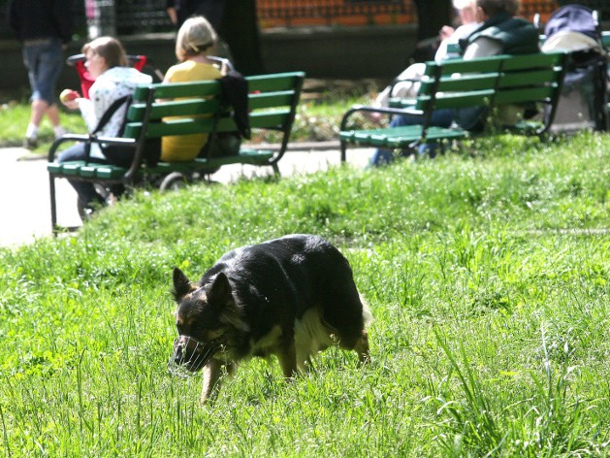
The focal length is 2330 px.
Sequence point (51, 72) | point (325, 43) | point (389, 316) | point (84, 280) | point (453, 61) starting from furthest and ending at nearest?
point (325, 43)
point (51, 72)
point (453, 61)
point (84, 280)
point (389, 316)

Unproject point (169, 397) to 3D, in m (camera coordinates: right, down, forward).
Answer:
(-0.52, 0.65, 8.96)

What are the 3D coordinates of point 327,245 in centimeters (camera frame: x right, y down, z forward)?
(10, 8, 1079)

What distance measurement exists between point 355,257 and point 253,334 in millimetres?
4760

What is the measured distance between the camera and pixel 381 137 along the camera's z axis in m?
20.7

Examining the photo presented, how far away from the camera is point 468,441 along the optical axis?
7.39 metres

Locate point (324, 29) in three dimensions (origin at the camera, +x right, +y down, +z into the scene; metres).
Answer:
(0.41, -4.22, 49.19)

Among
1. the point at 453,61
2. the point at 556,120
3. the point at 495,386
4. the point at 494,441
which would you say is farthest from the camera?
the point at 556,120

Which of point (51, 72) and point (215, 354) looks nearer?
point (215, 354)

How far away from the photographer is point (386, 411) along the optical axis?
8.45 metres

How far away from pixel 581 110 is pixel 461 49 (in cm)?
244

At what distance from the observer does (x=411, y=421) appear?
8219 millimetres

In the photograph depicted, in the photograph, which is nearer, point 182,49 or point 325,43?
point 182,49

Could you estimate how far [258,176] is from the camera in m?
20.1

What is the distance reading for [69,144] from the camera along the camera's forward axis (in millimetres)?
30404

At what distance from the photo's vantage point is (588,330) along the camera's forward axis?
1008 cm

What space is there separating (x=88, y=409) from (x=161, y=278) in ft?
15.7

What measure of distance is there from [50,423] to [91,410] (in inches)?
19.5

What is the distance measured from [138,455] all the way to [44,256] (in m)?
7.30

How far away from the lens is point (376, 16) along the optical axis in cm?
5472

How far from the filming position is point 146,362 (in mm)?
10156

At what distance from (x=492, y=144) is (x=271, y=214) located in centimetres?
489

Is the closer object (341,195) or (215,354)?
(215,354)
